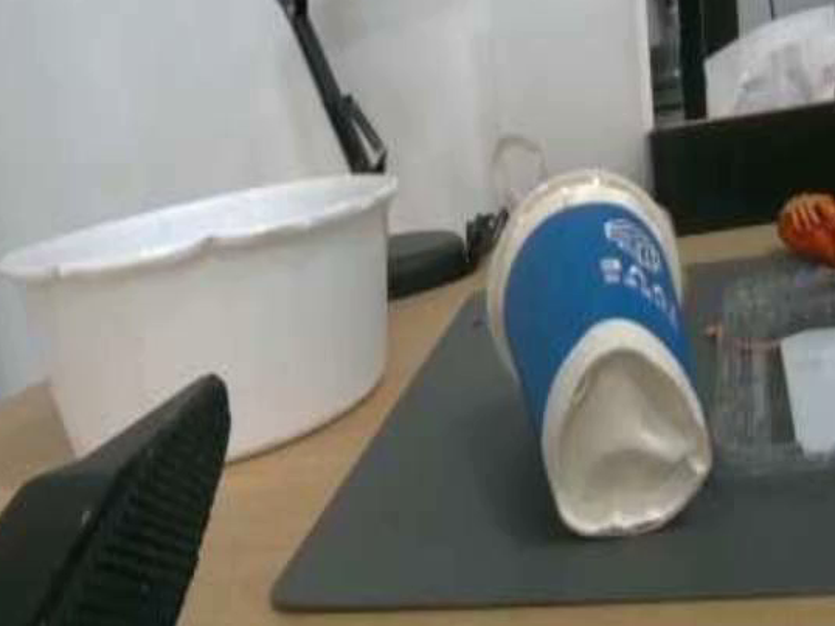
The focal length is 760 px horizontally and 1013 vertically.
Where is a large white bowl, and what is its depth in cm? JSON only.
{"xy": [253, 286], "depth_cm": 37.4}
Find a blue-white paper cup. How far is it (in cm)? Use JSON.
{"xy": [584, 266], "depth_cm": 29.5}
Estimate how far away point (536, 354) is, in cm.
29.1
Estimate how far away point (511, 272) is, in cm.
33.9
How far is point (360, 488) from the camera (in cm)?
34.6
